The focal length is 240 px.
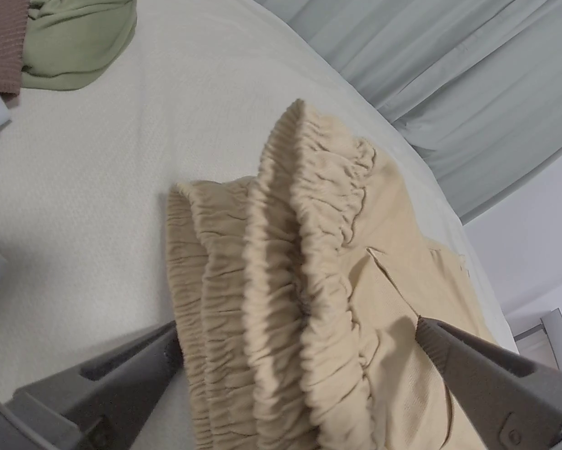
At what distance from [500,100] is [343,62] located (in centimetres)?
98.0

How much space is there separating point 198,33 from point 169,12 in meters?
0.046

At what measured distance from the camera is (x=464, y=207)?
1582mm

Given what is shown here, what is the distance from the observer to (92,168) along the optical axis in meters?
0.084

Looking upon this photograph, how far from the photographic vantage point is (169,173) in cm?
10.9

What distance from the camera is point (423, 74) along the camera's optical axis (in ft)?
2.936

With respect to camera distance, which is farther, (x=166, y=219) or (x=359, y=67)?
(x=359, y=67)

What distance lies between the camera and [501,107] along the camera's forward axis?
0.926m

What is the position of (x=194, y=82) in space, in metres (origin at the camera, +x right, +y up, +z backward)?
(-0.068, 0.108, -0.157)

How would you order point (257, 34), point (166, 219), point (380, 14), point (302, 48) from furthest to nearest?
point (380, 14)
point (302, 48)
point (257, 34)
point (166, 219)

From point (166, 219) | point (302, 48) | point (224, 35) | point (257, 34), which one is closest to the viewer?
point (166, 219)

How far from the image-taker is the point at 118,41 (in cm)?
11.1

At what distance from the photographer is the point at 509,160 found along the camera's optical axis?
1190 millimetres

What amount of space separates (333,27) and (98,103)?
1.093 metres

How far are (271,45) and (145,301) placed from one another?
468 millimetres

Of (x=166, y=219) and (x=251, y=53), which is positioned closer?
(x=166, y=219)

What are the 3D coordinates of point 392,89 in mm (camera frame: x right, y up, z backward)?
(563, 691, -1012)

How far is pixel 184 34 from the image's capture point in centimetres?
18.5

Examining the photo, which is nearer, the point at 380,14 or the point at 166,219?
the point at 166,219

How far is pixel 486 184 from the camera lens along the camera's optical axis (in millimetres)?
1380

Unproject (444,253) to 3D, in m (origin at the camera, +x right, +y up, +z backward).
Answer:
(0.212, -0.040, -0.264)

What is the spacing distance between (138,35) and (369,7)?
106.5cm

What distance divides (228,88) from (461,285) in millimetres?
334
